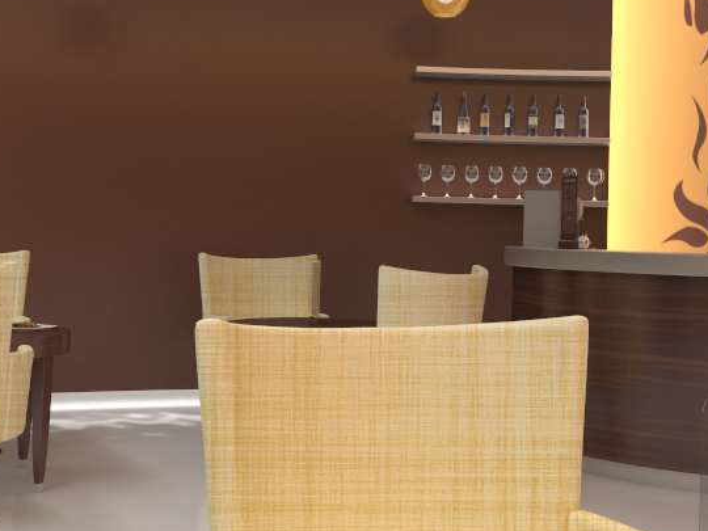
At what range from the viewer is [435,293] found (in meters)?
5.10

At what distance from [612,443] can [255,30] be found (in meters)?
3.81

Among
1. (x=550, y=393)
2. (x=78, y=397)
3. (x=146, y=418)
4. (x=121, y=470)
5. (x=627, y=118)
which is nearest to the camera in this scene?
(x=550, y=393)

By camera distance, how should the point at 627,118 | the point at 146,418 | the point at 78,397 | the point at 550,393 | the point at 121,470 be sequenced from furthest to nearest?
the point at 627,118 → the point at 78,397 → the point at 146,418 → the point at 121,470 → the point at 550,393

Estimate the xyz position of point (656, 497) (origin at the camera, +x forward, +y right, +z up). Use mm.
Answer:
(5208, 1363, -1046)

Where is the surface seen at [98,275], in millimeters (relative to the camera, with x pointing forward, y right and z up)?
(7575, -1619, -62)

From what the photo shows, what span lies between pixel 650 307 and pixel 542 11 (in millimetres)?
3156

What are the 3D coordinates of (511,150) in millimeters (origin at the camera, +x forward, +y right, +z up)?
(7941, 1091, 796)

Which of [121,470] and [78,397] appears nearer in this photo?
[121,470]

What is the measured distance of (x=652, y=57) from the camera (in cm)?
847

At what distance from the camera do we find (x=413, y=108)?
26.1 feet

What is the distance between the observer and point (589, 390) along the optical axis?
224 inches

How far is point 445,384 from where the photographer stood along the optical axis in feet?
7.07

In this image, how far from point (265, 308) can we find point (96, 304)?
3.95ft

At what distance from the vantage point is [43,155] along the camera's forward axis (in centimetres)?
743

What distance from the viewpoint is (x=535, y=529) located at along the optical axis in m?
2.08

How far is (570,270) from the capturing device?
228 inches

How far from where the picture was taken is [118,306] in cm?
762

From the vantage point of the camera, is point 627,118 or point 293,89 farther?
point 627,118

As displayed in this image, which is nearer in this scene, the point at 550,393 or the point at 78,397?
the point at 550,393

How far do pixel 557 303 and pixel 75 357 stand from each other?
3.27m

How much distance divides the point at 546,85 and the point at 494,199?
0.91 m

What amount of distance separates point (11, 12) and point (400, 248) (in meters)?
2.91
